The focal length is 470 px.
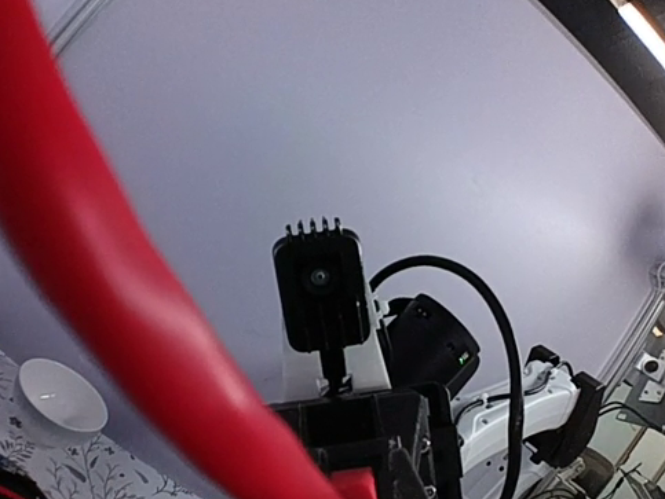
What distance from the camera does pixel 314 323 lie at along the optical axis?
203mm

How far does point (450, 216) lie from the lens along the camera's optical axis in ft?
2.198

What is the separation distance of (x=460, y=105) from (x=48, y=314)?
2.237ft

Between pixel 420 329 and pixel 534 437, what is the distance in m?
0.279

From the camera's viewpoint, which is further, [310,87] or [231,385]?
[310,87]

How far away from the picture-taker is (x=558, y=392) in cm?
39.7

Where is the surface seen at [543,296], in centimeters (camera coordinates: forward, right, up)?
(70.3, 33.8, -7.8)

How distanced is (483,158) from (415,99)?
0.137 m

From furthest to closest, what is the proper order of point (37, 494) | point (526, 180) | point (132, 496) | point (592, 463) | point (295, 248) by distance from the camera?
point (592, 463) > point (526, 180) > point (132, 496) > point (37, 494) > point (295, 248)

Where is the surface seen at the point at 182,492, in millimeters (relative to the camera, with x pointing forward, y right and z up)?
(560, -206, -332)

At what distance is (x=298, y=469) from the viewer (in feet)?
0.176

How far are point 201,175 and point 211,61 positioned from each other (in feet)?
0.529

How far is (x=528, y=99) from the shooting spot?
67.7cm

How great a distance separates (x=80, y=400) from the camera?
1.641ft

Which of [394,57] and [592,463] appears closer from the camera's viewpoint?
[394,57]

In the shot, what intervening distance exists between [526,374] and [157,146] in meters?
0.534

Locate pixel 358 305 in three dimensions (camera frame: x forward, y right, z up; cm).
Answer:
(20.1, 1.1, -2.4)

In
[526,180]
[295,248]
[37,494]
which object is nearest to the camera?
[295,248]

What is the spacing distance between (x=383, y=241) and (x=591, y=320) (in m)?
0.404

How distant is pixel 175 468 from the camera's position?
601 millimetres

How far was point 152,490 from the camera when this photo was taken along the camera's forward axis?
1.714 ft

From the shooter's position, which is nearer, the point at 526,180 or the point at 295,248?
the point at 295,248

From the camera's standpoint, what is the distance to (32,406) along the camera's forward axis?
0.405 meters
